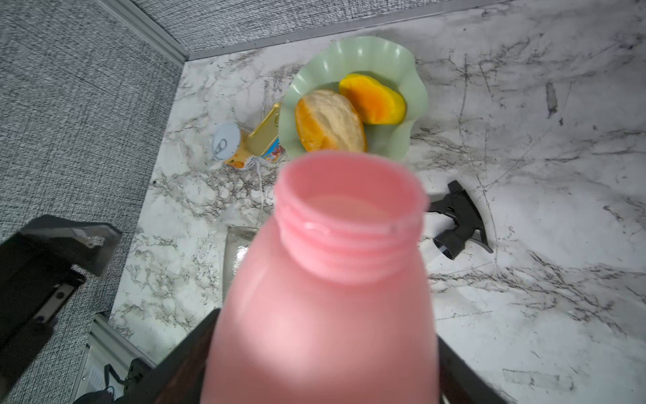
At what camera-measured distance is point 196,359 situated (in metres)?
0.072

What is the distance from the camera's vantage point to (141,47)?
622 mm

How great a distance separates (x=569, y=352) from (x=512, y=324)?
49mm

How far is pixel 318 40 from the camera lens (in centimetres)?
47.3

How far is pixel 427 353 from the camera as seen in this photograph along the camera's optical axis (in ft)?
0.228

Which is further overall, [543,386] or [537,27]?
[537,27]

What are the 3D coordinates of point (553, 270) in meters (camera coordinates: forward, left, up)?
(0.260, -0.275, -0.079)

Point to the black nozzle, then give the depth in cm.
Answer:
(457, 223), 30.2 cm

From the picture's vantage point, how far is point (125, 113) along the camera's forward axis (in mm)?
612

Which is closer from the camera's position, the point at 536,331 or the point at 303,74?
the point at 536,331

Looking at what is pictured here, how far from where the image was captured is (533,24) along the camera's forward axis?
0.317 meters

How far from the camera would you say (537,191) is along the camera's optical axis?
11.01 inches

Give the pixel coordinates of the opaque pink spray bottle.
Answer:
(324,307)

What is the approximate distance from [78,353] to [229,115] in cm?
71.2

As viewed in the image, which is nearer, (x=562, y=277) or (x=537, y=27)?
(x=562, y=277)

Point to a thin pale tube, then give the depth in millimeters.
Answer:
(261,189), 459 millimeters

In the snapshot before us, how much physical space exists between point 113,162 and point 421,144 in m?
0.750

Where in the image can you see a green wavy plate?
(416, 90)

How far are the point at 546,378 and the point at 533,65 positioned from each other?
14.14 inches

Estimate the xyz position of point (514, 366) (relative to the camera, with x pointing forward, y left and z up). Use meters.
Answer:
(0.258, -0.228, -0.181)

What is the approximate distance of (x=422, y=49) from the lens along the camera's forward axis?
1.236 feet
